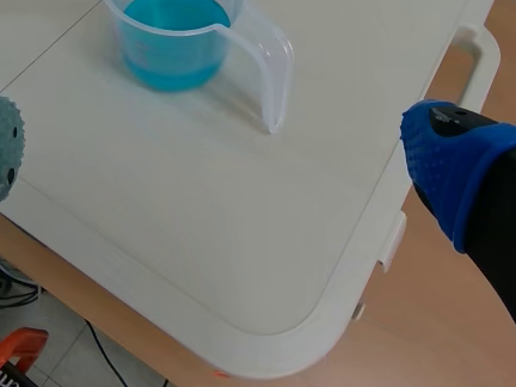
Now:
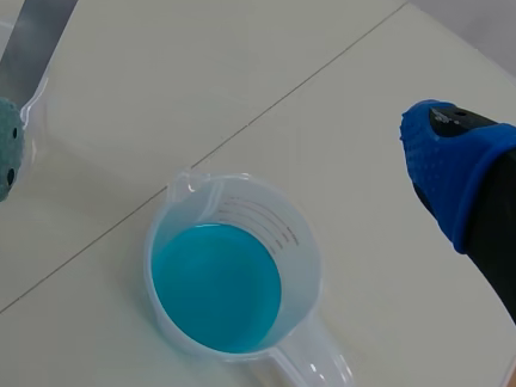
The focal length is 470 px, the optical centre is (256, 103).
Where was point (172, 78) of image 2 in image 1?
out of view
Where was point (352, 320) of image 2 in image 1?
[302, 50]
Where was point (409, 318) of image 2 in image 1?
[350, 41]
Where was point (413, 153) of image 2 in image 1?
on the gripper
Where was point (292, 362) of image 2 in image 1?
[239, 42]
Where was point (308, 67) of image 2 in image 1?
out of view
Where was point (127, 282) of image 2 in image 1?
[102, 55]
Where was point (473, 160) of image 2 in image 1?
on the gripper
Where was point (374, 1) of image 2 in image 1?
out of view
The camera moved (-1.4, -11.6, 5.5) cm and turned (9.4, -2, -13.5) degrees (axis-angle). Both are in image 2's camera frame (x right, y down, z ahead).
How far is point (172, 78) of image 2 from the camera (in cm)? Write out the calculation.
Same point in image 1: out of view, so can't triangulate
Depth by eye ≈ 39.7 cm
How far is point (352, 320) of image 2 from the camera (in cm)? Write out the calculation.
Same point in image 1: (302, 50)
Lens distortion: small
Without the rotation = (302, 50) rotated by (-9.4, 2, 13.5) degrees = (320, 141)
Shift in y = 141 - 320 = -179 px
Pixels from centre = 141 - 103 = 38 px
Depth = (focal length × move down - pixels from centre × move ahead) / shift = (470 × (-11.6) - 38 × 5.5) / (-179) = (-5452 - 209) / (-179) = -5661 / (-179) = 31.6 cm
